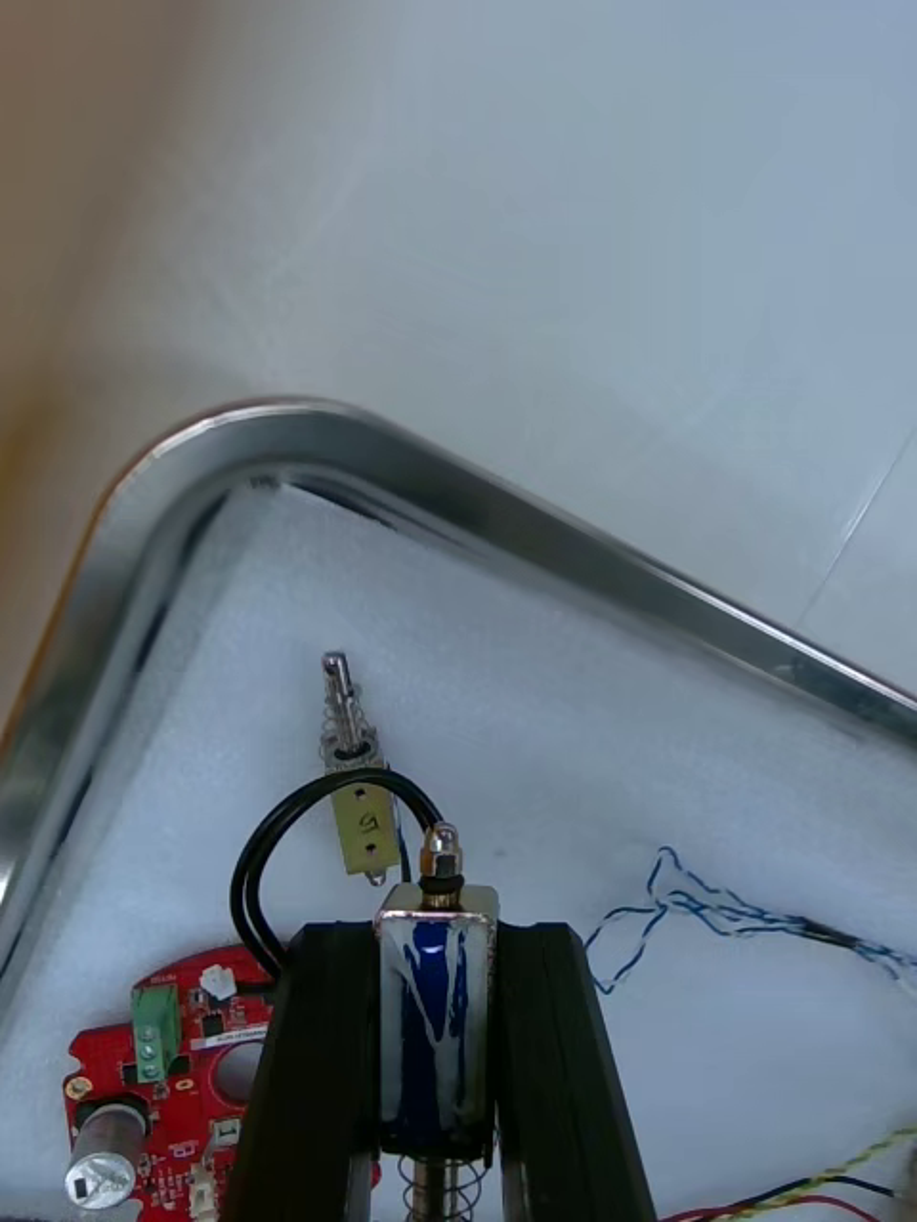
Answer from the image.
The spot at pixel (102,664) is 2.9 cm above the table.
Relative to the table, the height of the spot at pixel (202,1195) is 1.6 cm.
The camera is 16.9 cm above the table.
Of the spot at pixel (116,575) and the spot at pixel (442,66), the spot at pixel (116,575) is higher.
